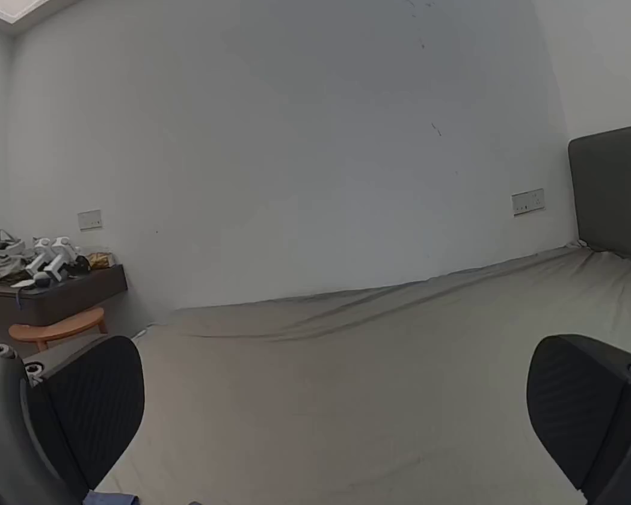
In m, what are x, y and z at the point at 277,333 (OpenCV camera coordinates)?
(-0.133, 0.291, 1.197)

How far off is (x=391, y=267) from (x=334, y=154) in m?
0.551

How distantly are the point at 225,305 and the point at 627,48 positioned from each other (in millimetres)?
1998

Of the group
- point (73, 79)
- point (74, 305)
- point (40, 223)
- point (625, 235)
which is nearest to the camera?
point (625, 235)

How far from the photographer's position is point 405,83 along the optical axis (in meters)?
1.311

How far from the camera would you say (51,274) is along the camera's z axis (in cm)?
122.8

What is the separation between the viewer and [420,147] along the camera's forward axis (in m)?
1.362

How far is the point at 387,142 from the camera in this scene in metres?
1.372

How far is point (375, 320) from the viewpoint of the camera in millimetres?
1166

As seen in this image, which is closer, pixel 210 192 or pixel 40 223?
pixel 210 192

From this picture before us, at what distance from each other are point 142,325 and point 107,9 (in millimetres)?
1772

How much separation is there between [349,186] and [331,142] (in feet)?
0.683

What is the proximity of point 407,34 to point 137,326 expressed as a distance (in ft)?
6.534

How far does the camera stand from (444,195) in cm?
139.3

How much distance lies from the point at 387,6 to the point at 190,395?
1.683 meters

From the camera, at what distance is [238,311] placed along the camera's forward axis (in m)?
1.479

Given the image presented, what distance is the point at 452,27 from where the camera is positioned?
4.032 feet

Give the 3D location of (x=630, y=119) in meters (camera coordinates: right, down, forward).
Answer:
(1.177, -0.418, 0.836)

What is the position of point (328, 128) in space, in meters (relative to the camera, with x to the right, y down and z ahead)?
(0.054, -0.525, 1.386)

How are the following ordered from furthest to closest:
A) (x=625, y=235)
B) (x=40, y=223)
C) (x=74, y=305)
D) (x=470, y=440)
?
(x=40, y=223) > (x=74, y=305) > (x=625, y=235) > (x=470, y=440)

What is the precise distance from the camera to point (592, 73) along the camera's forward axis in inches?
37.45

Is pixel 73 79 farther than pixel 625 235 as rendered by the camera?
Yes

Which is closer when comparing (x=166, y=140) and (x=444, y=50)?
(x=444, y=50)
